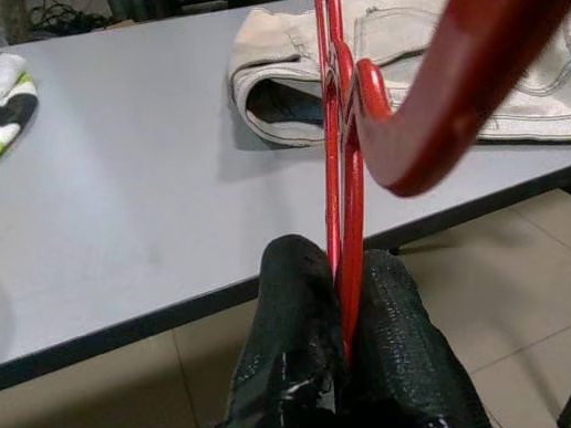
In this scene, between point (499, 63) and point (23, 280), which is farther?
point (23, 280)

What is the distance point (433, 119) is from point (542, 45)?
1.2 centimetres

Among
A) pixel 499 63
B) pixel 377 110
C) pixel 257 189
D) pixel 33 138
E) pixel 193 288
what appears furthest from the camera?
pixel 33 138

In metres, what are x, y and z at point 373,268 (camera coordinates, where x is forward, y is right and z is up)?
(0.077, 0.015, -0.010)

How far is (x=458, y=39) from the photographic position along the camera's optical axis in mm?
41

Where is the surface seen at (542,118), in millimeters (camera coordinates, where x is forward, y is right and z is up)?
(330, 194, 72)

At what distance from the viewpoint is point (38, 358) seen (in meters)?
0.193

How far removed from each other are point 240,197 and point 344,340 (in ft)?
0.722

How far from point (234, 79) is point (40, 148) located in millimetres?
166

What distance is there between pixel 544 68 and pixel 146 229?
352 millimetres

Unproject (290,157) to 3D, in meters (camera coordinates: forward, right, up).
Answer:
(0.322, 0.004, 0.041)

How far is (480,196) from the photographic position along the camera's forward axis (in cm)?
26.3

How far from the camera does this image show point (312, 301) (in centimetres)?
6.6

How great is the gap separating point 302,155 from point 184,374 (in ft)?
2.516

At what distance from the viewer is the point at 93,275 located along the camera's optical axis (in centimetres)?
23.0

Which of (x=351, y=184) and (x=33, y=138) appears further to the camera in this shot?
(x=33, y=138)

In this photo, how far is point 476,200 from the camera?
26.1cm

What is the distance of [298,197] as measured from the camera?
0.279m

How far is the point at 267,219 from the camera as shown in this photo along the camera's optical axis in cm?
26.3

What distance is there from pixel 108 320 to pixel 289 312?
0.164 meters

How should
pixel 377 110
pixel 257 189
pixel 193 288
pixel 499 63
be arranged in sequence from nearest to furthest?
pixel 499 63 < pixel 377 110 < pixel 193 288 < pixel 257 189

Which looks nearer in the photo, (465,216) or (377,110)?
(377,110)

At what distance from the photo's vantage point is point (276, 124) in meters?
0.340
